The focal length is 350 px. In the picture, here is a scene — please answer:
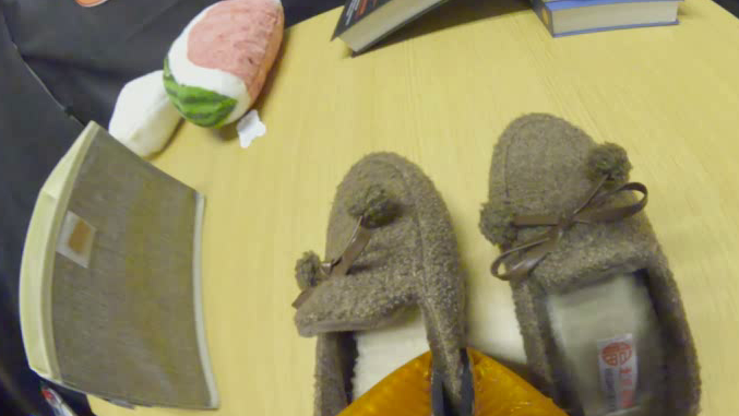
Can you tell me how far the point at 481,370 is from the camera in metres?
0.117

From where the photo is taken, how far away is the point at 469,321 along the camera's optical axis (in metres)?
0.189

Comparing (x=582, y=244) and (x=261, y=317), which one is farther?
(x=261, y=317)

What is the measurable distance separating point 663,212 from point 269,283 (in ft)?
0.974

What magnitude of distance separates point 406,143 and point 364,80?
139mm

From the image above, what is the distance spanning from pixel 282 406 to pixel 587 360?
21.1 cm

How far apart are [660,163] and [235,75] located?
44.1cm

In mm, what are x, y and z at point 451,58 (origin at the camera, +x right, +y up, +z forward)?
(78, 181, 332)

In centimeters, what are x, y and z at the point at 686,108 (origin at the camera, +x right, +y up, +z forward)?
(24.1, 9.2, 18.1)

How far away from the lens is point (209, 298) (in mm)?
309

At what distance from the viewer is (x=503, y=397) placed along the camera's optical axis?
0.312 feet

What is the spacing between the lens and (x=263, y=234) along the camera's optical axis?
314mm

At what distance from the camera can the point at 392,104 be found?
0.328 metres

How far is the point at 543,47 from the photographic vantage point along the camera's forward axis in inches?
11.25

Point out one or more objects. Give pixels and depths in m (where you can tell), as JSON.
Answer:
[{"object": "plush toy", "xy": [223, 59], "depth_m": 0.372}, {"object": "box", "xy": [119, 277]}]

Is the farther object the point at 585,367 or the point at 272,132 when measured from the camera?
the point at 272,132

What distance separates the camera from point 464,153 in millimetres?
257

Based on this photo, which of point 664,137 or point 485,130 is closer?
point 664,137
